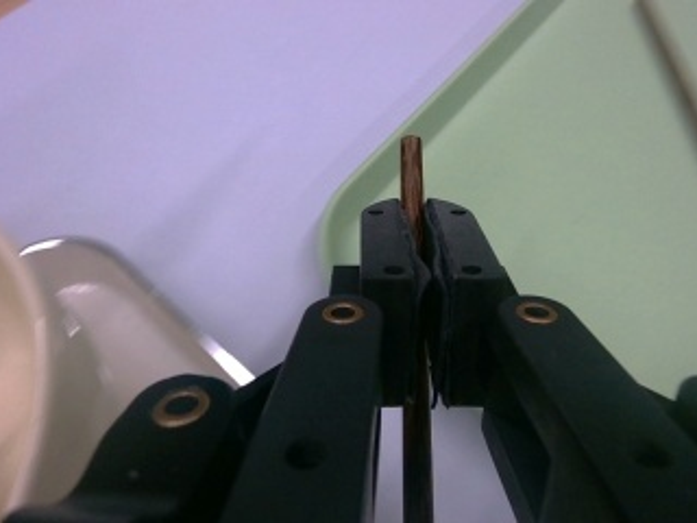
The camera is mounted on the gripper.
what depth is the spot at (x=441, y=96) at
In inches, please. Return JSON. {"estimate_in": 7.1}
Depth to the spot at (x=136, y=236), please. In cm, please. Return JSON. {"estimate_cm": 18.1}
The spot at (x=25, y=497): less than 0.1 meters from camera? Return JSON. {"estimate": true}
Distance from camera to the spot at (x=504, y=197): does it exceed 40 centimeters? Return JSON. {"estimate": false}
